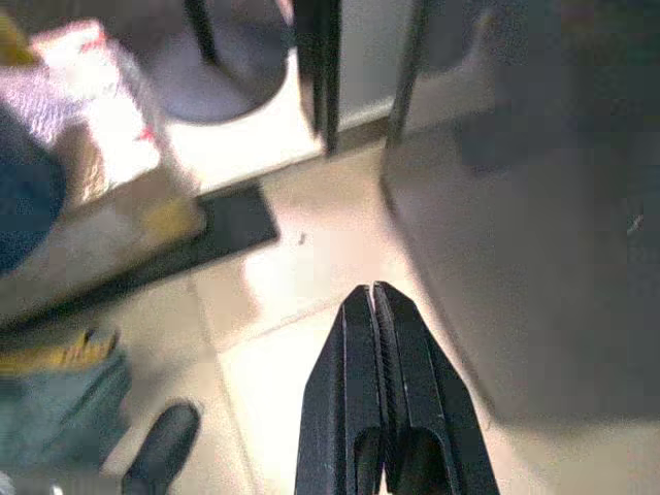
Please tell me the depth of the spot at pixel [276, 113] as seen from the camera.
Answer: approximately 84.0 cm
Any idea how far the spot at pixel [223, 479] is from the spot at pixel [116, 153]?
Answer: approximately 52.1 cm
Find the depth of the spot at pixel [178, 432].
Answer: approximately 60.2 cm
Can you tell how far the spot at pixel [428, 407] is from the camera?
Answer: approximately 7.1 cm
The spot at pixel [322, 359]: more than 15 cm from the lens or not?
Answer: no
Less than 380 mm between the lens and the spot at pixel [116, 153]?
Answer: no
